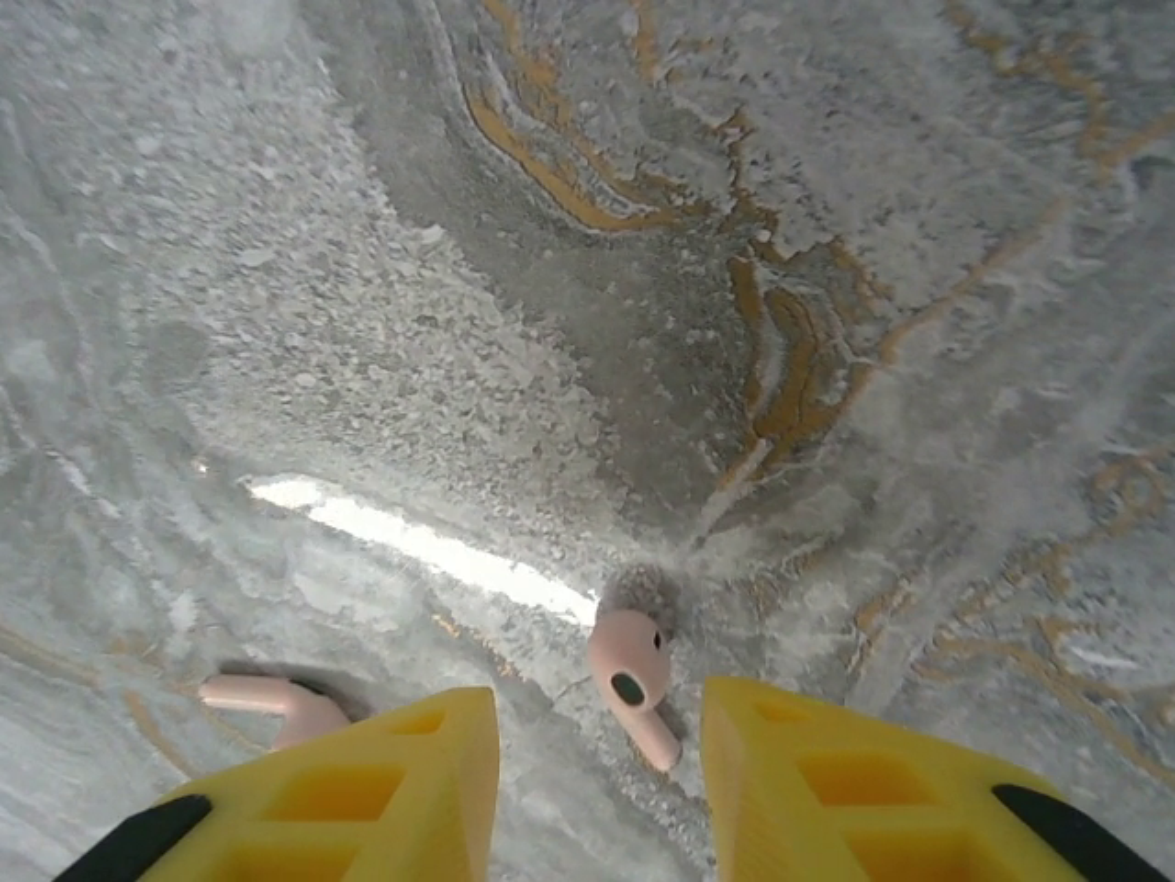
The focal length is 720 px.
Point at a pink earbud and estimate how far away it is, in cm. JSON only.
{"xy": [626, 644], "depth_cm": 11.4}
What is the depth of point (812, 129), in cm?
9.5
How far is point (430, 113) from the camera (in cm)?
10.2
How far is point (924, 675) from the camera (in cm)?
11.7
